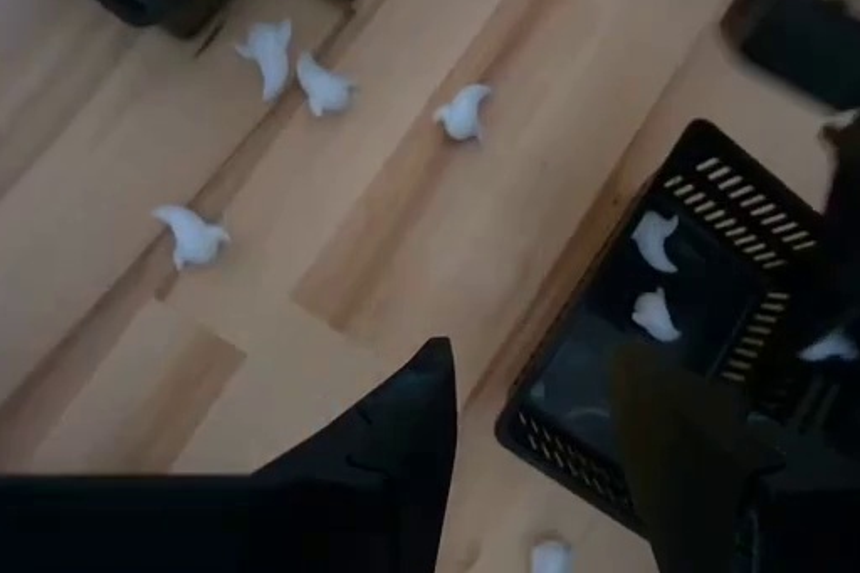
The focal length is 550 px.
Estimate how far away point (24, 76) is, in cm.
22.1
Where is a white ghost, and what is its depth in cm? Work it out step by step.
Location: (200, 237)
Endpoints: (183, 209), (207, 262)
Span in pixels = √((207 - 183)² + (262 - 209)²) = 58 px
Actual span ≈ 2.5 cm
Depth = focal length × actual span / span in pixels = 550 × 2.5 / 58 = 23.7 cm
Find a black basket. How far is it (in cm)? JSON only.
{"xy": [746, 237], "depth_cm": 26.8}
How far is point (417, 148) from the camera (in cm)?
25.5
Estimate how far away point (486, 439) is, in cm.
25.8
